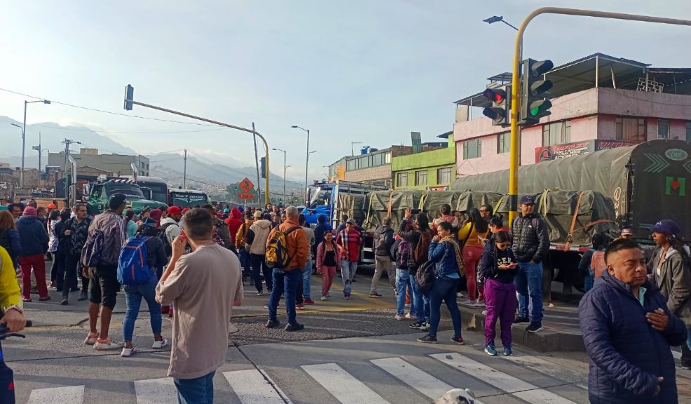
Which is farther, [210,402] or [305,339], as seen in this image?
[305,339]

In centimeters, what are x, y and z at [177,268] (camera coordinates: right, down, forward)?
(-111, 44, 342)

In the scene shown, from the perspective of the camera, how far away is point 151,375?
553cm

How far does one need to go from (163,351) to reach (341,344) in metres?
2.28

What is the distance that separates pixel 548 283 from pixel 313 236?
4935mm

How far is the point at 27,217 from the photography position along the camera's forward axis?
9258 millimetres

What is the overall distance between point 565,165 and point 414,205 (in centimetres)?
411

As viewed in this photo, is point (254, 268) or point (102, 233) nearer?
point (102, 233)

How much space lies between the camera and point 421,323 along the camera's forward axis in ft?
26.3

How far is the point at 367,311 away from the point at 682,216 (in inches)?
302

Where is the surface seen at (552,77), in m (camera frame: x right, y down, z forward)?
(12.85, -7.73, 32.19)

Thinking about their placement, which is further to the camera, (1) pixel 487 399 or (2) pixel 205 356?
(1) pixel 487 399

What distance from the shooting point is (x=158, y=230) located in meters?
8.16

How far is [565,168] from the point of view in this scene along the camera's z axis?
45.0 ft

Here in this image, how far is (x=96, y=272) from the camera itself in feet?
21.2

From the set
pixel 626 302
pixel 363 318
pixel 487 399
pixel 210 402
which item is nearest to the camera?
pixel 626 302

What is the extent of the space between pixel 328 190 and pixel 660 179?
13165mm

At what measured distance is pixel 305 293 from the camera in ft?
32.6

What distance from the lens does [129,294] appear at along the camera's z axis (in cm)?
614

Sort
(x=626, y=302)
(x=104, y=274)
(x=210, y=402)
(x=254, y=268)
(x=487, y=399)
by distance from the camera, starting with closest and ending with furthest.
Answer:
(x=626, y=302) < (x=210, y=402) < (x=487, y=399) < (x=104, y=274) < (x=254, y=268)

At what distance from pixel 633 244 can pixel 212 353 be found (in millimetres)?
2731

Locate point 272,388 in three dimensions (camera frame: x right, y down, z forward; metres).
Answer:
(-0.73, 1.87, 5.18)

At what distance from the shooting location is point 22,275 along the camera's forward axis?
9.39m
